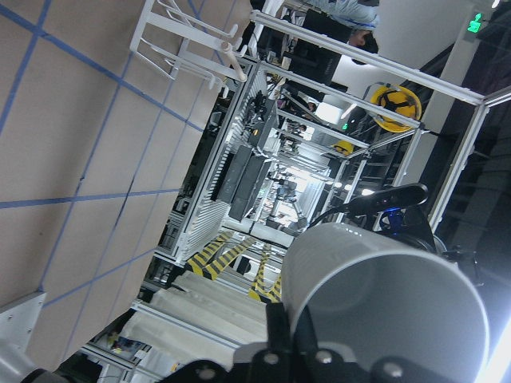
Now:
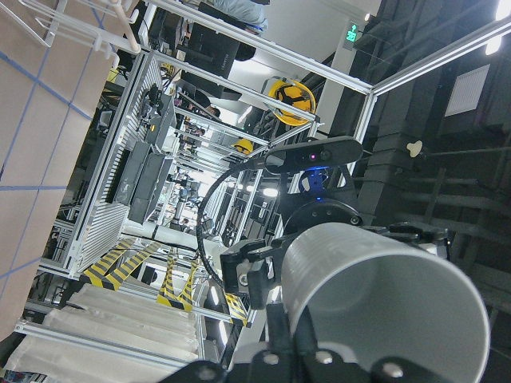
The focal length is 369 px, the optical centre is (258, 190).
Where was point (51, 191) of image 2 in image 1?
[167, 193]
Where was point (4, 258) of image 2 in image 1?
[129, 250]
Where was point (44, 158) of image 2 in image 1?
[163, 167]
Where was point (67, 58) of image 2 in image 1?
[187, 83]
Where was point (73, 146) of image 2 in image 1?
[187, 154]
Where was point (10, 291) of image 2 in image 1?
[131, 276]
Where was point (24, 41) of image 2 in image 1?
[155, 76]
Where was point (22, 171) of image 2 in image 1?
[147, 179]
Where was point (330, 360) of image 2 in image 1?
on the gripper
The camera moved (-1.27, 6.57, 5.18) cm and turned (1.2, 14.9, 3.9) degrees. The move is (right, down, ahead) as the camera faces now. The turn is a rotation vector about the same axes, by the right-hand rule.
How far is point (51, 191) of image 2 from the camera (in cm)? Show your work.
Match in image 1: (167, 193)
Lens distortion: small
Without the rotation = (167, 193) rotated by (-1.2, -14.9, -3.9) degrees = (56, 212)
Disparity in y = 212 - 191 = 21 px
Pixels from centre = 212 - 190 = 22 px
Depth = (focal length * move down - pixels from centre * move ahead) / disparity = (369 * 6.57 - 22 * 5.18) / 21 = (2424.33 - 113.96) / 21 = 2310.37 / 21 = 110.0 cm
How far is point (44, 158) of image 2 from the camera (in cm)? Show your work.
Match in image 1: (163, 167)
Lens distortion: small
Without the rotation = (163, 167) rotated by (-1.2, -14.9, -3.9) degrees = (50, 183)
Disparity in y = 183 - 158 = 25 px
Pixels from centre = 183 - 190 = -7 px
Depth = (focal length * move down - pixels from centre * move ahead) / disparity = (369 * 6.57 - (-7) * 5.18) / 25 = (2424.33 - (-36.26)) / 25 = 2460.59 / 25 = 98.4 cm
